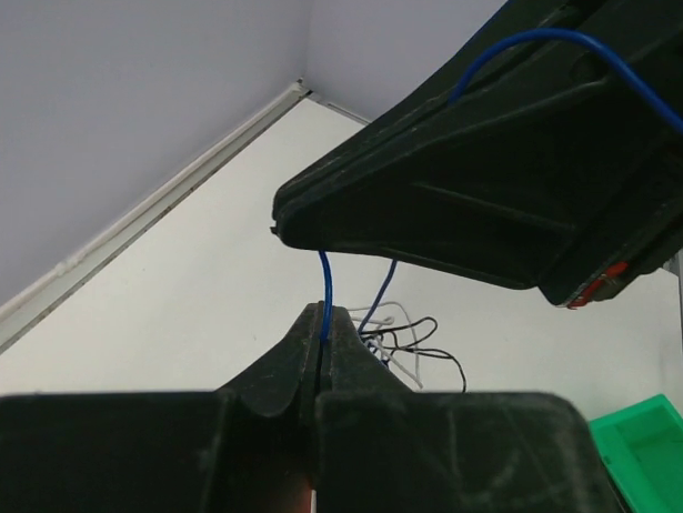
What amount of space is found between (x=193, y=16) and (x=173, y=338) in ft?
1.194

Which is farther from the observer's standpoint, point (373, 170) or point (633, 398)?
point (633, 398)

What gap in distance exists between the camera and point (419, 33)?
0.706 meters

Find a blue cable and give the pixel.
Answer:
[327, 281]

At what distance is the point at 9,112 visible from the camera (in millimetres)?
360

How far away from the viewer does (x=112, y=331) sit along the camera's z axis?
1.479 feet

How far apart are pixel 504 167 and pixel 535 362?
1.620ft

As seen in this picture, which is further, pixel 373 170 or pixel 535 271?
pixel 535 271

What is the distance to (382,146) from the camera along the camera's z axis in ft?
0.351

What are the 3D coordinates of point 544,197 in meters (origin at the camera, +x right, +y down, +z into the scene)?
(0.056, -0.016, 0.120)

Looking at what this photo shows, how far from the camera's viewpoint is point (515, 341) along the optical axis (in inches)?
21.63

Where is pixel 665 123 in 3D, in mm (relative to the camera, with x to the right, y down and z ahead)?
(71, -29, 95)

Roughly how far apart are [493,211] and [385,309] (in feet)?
1.414

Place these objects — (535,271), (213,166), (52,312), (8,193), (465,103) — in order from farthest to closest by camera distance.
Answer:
(213,166) > (52,312) > (8,193) > (535,271) > (465,103)

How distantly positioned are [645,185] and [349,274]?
462mm

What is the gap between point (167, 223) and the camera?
55.2 cm

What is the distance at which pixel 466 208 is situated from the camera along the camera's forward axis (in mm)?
121

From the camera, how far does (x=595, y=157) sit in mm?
110
